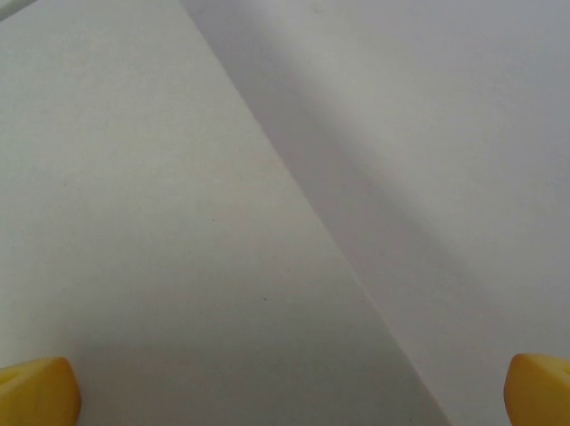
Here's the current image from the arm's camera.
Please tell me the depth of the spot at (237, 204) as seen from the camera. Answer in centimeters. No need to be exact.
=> 10cm
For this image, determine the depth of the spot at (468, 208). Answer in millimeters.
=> 134mm
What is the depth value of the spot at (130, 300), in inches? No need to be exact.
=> 4in
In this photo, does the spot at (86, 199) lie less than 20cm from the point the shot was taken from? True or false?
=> true
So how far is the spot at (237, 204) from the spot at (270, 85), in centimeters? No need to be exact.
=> 6cm
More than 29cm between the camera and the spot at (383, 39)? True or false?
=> false
